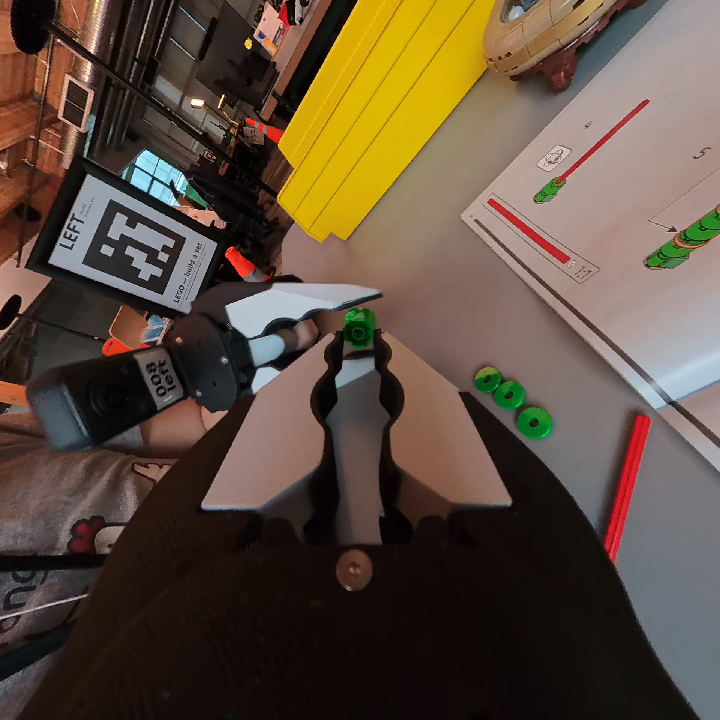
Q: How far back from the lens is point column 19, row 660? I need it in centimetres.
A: About 20.7 cm.
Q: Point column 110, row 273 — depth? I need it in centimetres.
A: About 65.9 cm.
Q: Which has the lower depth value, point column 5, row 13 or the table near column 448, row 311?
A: The table near column 448, row 311.
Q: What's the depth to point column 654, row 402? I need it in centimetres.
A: About 12.2 cm.
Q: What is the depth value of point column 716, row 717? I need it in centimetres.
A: About 9.1 cm.
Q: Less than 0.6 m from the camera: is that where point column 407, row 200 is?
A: Yes.
